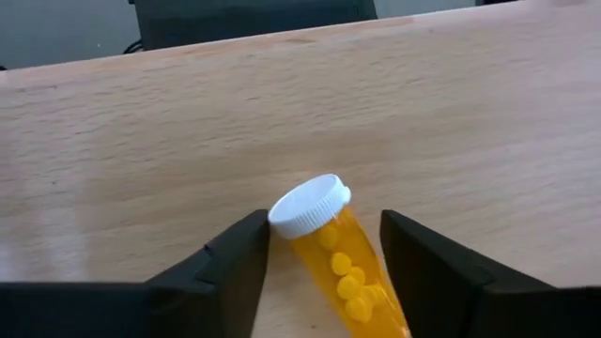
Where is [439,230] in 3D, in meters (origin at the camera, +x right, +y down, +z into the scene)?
(0.054, 0.023, 0.120)

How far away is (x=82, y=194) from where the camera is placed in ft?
0.308

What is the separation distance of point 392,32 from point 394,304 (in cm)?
9.7

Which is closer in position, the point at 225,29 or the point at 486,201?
the point at 486,201

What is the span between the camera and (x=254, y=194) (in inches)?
4.12

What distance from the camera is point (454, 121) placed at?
0.391 ft

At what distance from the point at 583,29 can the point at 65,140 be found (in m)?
0.203

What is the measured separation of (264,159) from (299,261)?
3.9cm

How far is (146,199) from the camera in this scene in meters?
0.097

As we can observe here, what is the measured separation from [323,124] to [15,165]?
96 millimetres

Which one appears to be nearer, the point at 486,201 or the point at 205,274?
the point at 205,274

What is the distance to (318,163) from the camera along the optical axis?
10.9 centimetres

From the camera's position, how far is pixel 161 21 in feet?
1.679

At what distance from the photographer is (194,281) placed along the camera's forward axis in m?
0.058

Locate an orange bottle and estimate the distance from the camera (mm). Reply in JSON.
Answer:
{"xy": [337, 258], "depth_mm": 94}

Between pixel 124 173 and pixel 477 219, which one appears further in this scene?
pixel 477 219

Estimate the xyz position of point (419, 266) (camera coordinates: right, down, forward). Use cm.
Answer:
(3.0, 2.4, 7.8)

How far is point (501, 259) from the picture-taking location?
12.9 centimetres
